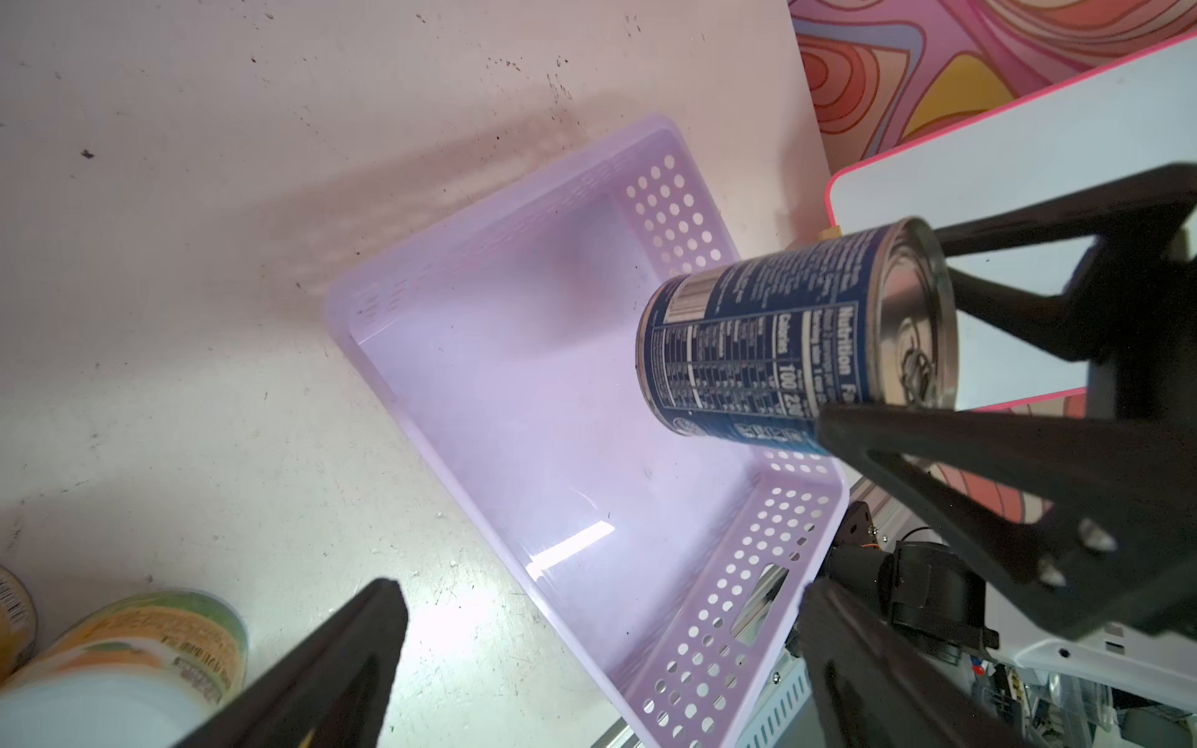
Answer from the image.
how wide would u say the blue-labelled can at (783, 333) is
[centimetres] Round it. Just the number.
6

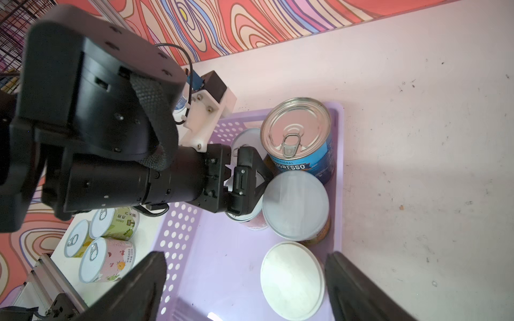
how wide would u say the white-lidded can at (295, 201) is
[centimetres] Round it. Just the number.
8

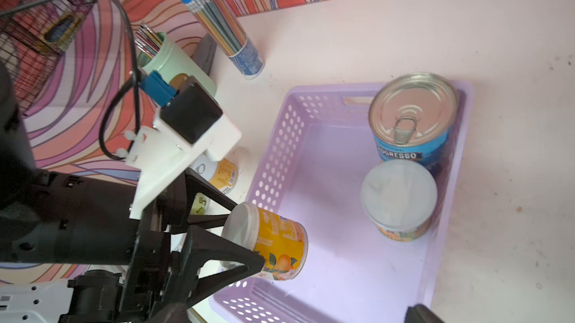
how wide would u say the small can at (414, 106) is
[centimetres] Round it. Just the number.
8

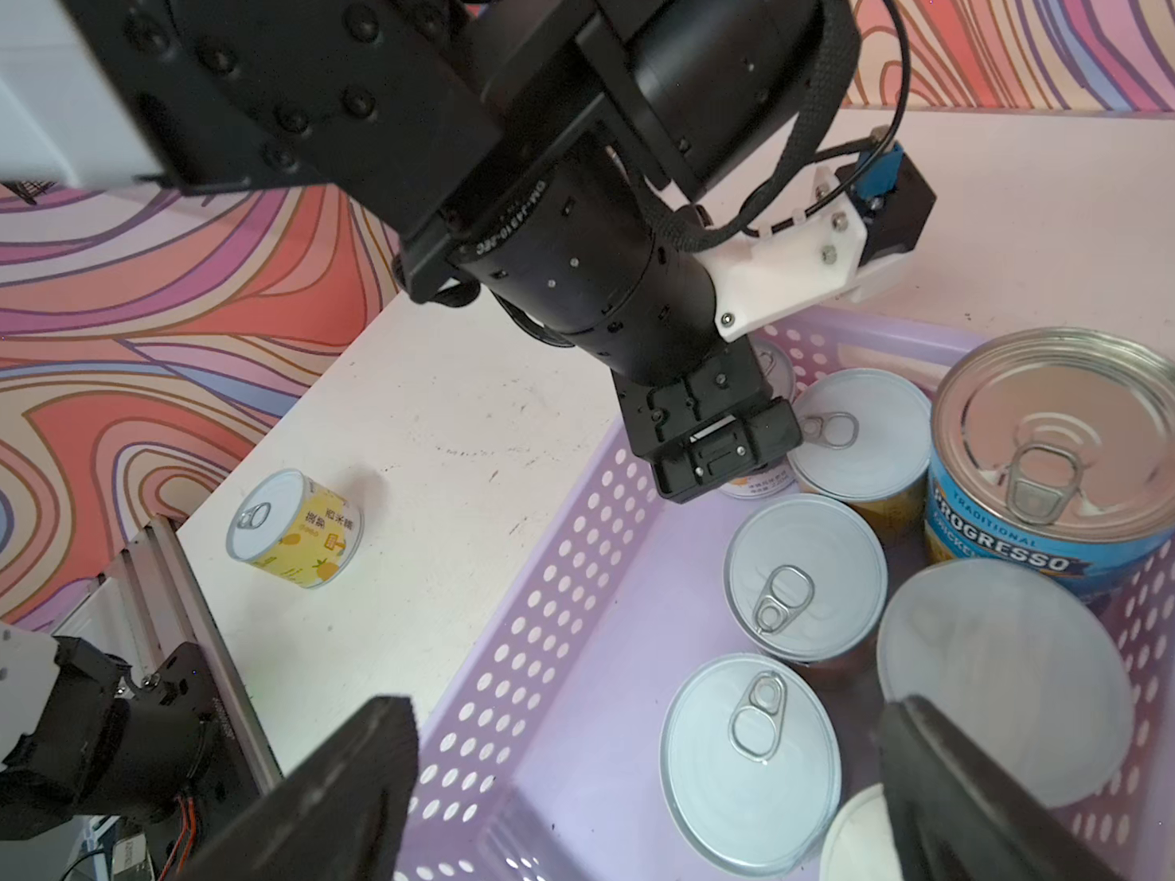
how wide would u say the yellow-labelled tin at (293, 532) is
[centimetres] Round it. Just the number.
10

